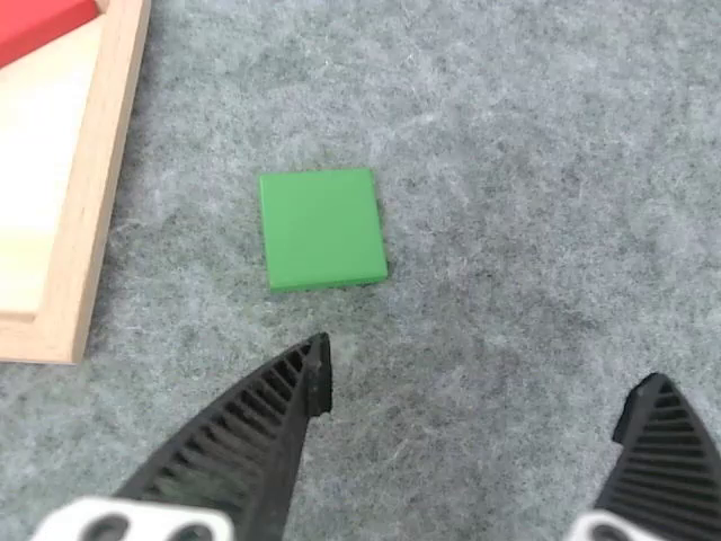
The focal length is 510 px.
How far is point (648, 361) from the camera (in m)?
0.172
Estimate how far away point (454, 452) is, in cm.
15.4
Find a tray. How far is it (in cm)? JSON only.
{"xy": [91, 192], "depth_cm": 14.5}
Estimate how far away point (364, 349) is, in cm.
15.7
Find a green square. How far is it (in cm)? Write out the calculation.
Pixel: (323, 229)
Endpoints: (262, 233), (380, 222)
Apparent span = √((380 - 262)² + (233 - 222)²) = 119 px
Real span ≈ 3.6 cm
Depth = focal length × real span / apparent span = 510 × 3.6 / 119 = 15.4 cm
